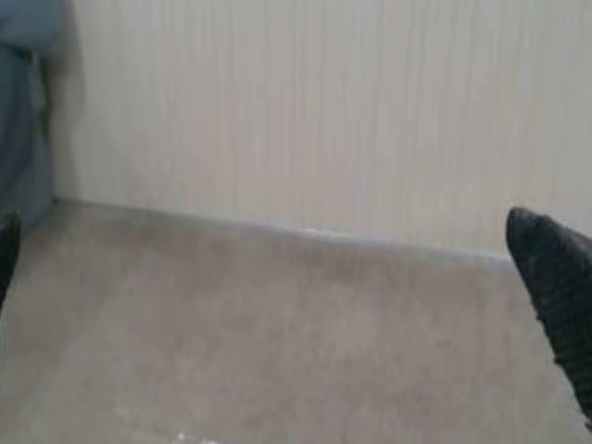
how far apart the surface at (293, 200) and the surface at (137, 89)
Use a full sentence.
As the crow flies, the surface at (293, 200) to the surface at (137, 89) is 0.343m.
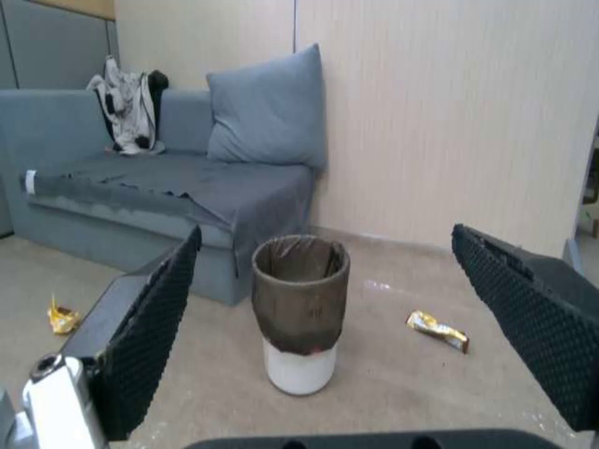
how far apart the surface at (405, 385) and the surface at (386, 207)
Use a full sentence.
As the crow flies, the surface at (405, 385) to the surface at (386, 207) is 0.932m.
